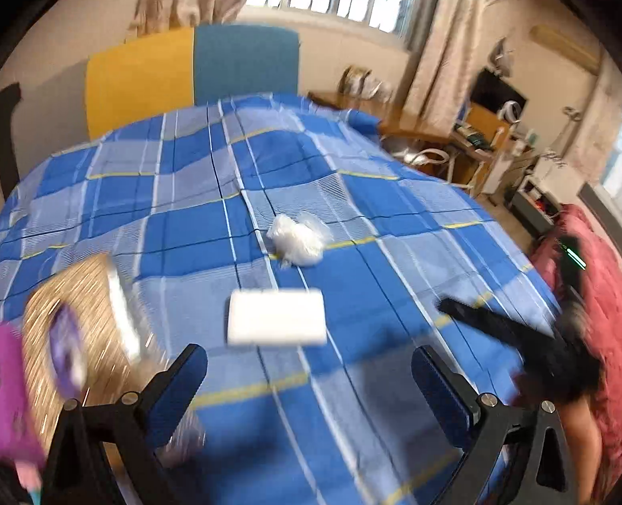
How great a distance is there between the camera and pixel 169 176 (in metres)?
0.45

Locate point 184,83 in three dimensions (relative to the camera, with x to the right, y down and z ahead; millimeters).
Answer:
(-396, -552, 567)

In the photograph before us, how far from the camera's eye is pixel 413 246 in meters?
0.38

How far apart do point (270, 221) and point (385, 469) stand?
1.138ft

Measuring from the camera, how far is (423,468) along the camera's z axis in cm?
15.2

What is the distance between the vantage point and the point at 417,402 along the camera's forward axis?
0.681 feet

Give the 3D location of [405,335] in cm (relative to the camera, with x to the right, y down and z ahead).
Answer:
(11.4, 9.7, 26.7)

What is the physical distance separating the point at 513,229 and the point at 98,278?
2.35m

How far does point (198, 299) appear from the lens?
0.832ft

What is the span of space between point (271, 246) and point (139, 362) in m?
0.23

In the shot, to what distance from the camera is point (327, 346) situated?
0.24m

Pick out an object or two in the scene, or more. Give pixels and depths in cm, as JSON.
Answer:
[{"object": "white foam block", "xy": [276, 316], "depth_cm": 23.6}]

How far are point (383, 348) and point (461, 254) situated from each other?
0.861ft

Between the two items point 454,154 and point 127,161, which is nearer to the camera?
point 127,161

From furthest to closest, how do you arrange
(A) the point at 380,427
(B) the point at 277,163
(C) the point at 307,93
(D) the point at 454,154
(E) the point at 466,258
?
(D) the point at 454,154 → (C) the point at 307,93 → (B) the point at 277,163 → (E) the point at 466,258 → (A) the point at 380,427

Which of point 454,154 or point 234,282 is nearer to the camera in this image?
point 234,282

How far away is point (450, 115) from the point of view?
3.861ft

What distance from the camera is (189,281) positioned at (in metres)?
0.27
